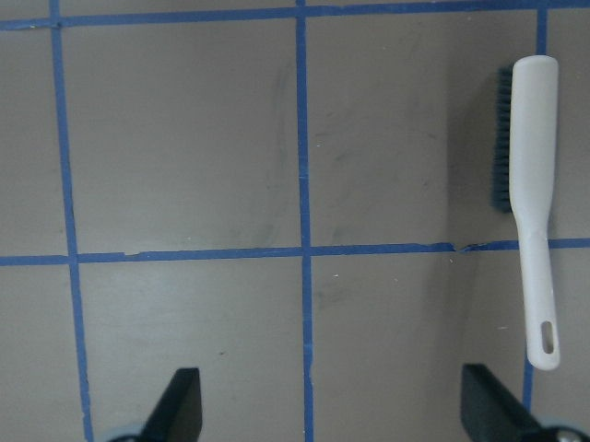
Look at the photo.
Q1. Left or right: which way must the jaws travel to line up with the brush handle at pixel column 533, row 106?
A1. right

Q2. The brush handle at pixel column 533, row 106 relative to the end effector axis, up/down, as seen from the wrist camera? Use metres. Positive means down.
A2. -0.140

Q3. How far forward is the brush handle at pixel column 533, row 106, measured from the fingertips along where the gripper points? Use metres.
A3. 0.229

